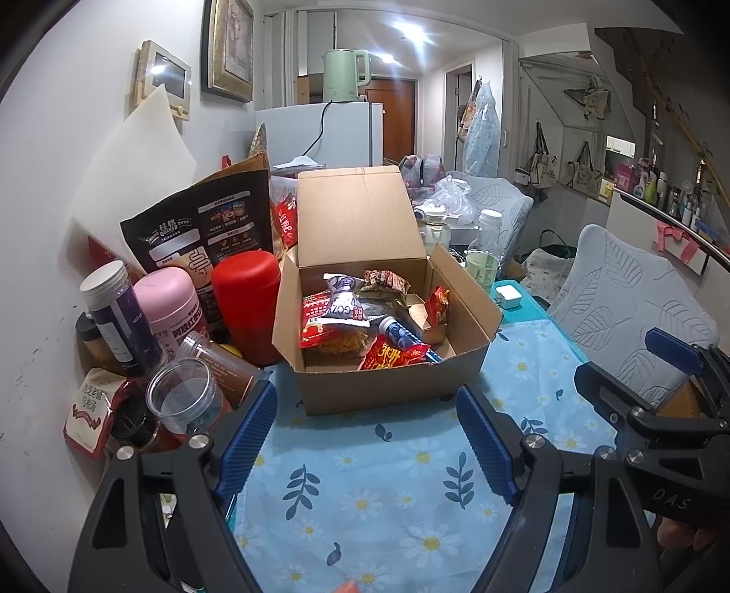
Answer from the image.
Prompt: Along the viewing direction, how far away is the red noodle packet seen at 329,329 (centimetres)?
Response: It's 39.1 centimetres away.

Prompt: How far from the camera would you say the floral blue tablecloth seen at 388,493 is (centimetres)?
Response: 24.7 centimetres.

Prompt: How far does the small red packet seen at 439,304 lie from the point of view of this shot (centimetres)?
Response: The depth is 38.9 centimetres.

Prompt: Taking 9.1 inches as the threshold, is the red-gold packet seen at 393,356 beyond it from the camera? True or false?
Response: True

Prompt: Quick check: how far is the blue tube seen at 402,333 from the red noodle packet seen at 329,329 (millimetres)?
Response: 107 millimetres

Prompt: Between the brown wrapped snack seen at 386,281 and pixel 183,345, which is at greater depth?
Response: The brown wrapped snack seen at 386,281 is more distant.

